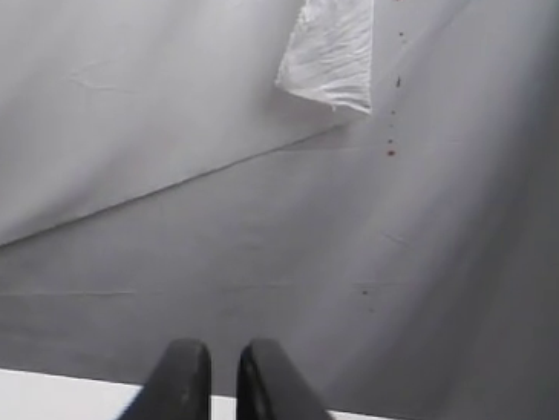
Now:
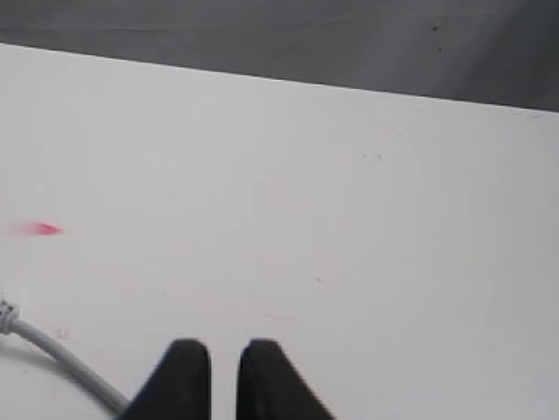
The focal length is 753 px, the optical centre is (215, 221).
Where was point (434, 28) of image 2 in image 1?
[364, 292]
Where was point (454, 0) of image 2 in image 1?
[379, 270]
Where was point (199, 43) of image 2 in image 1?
[155, 306]
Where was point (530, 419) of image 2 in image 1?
out of view
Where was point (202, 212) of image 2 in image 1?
out of view
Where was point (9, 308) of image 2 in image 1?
out of view
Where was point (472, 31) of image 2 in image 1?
[398, 295]
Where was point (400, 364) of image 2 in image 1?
out of view
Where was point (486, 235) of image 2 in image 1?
out of view
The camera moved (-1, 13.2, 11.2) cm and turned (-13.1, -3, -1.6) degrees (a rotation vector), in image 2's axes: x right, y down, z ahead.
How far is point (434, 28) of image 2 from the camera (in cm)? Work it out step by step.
In image 1: (364, 292)
Lens distortion: small
Without the rotation = (364, 292) rotated by (13.1, 3, 1.6) degrees = (407, 124)
Shift in y = 124 - 28 = 96 px
Pixels from centre = 124 - 221 = -97 px
Depth = (focal length × move down - pixels from centre × move ahead) / shift = (753 × 13.2 - (-97) × 11.2) / 96 = (9939.6 - (-1086.4)) / 96 = 11026 / 96 = 114.9 cm
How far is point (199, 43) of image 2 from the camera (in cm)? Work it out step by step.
In image 1: (155, 306)
Lens distortion: small
Without the rotation = (155, 306) rotated by (13.1, 3, 1.6) degrees = (195, 132)
Shift in y = 132 - 43 = 89 px
Pixels from centre = 132 - 221 = -89 px
Depth = (focal length × move down - pixels from centre × move ahead) / shift = (753 × 13.2 - (-89) × 11.2) / 89 = (9939.6 - (-996.8)) / 89 = 10936.4 / 89 = 122.9 cm
